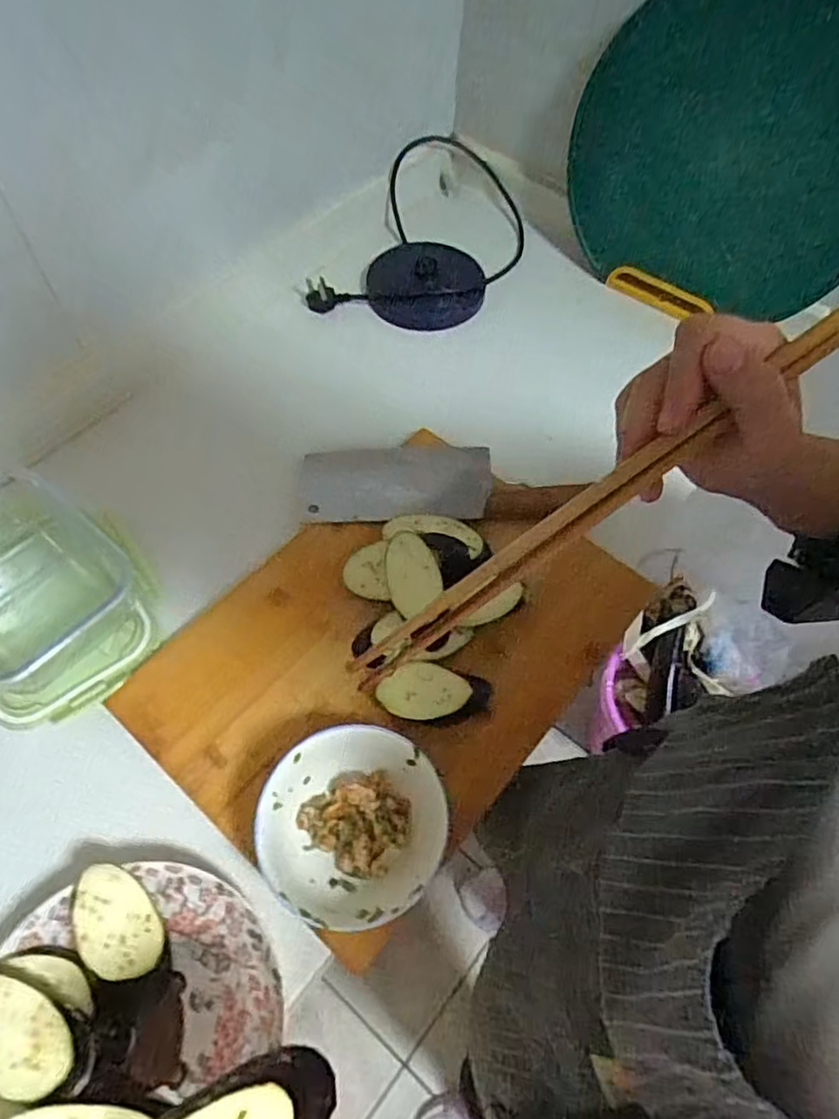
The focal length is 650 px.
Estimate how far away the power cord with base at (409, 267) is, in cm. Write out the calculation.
Edge pixels: (452, 136), (324, 315)
Actual size ≈ 27.3 cm
Size in the image = √((452 - 324)² + (315 - 136)²) = 220 px
Distance from the camera = focal length × actual size / size in the image = 650 × 27.3 / 220 = 80.7 cm
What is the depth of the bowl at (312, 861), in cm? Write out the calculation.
Edge pixels: (350, 724), (350, 933)
Actual size ≈ 14.7 cm
Size in the image = 933 - 724 = 209 px
Distance from the camera = focal length × actual size / size in the image = 650 × 14.7 / 209 = 45.7 cm
